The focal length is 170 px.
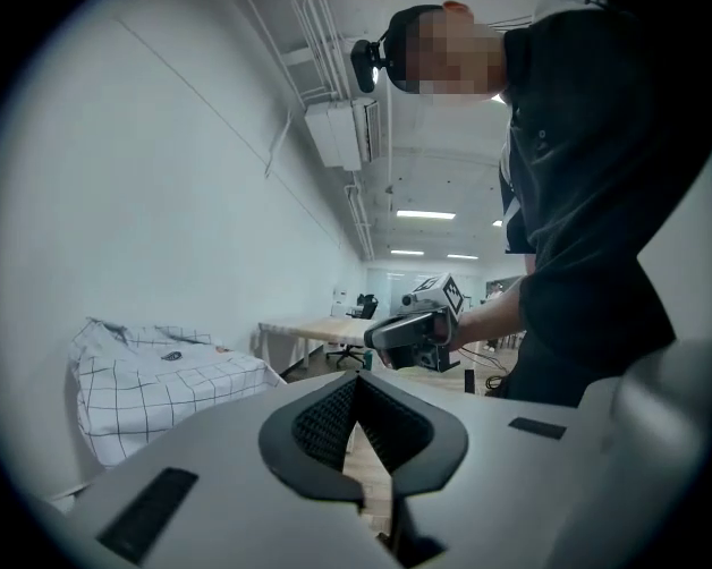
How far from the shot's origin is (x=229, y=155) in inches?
34.33

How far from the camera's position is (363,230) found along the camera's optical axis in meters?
4.292

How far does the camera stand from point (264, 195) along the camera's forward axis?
133.7cm

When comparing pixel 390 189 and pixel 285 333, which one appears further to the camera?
pixel 390 189

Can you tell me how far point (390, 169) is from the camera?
88.90 inches

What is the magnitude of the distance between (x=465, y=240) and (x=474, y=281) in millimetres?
1425

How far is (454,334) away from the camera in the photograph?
26.6 centimetres

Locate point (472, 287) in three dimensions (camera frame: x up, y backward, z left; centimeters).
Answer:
(-9.5, -504.7, -385.4)

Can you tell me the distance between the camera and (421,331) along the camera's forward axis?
23.9 cm

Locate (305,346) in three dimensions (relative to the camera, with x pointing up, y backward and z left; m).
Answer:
(-0.856, -2.233, 0.696)

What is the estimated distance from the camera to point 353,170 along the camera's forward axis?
2.209 metres

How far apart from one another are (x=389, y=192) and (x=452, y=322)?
292.3 centimetres

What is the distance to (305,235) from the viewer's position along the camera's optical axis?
2.214m

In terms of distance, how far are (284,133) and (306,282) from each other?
1.827 meters

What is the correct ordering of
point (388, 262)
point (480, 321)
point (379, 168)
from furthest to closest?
point (388, 262) → point (379, 168) → point (480, 321)

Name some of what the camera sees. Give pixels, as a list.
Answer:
- tablecloth (162, 387)

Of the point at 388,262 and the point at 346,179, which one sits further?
the point at 388,262

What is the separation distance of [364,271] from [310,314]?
336.7cm
